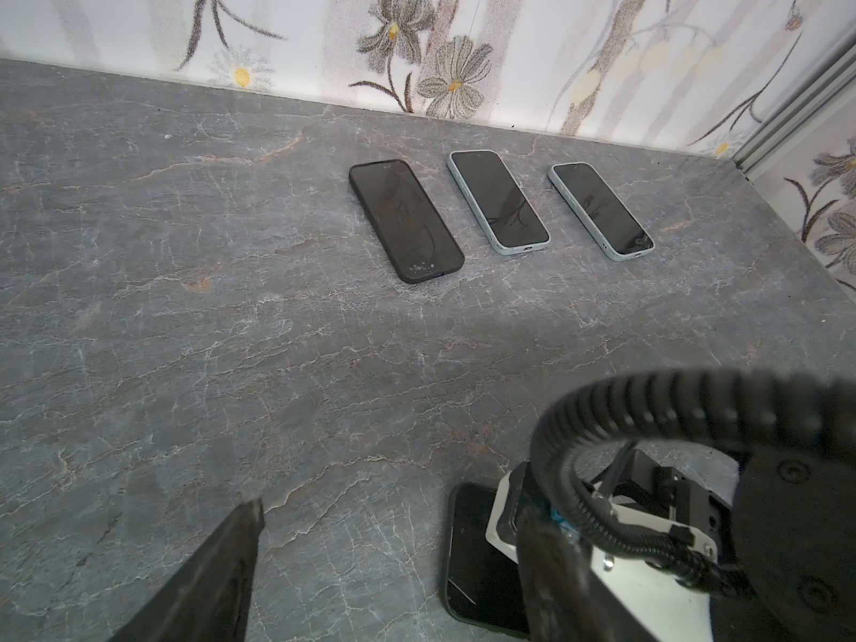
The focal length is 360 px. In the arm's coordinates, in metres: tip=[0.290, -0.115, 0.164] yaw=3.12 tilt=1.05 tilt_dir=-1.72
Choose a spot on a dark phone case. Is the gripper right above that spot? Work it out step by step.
Dark phone case: at (396, 266)
Spot straight below the gripper: (329, 548)
Offset right in the image ≈ 0.045 m
Offset up in the image ≈ 0.214 m
Image right, in the arm's axes = (cos(yaw), sin(yaw)) = (cos(3.12), sin(3.12)) = (-1.000, 0.022)
Image up, in the arm's axes = (-sin(yaw), cos(yaw)) = (-0.022, -1.000)
Move = offset right × image right + offset up × image up = 0.045 × (-1.000, 0.022) + 0.214 × (-0.022, -1.000) = (-0.050, -0.213) m
Target = tip + move = (0.290, -0.115) + (-0.050, -0.213) = (0.240, -0.328) m
Distance to move = √((-0.050)² + (-0.213)²) = 0.219 m
Lined up (within 0.02 m)? 0.219 ≥ 0.02, so no
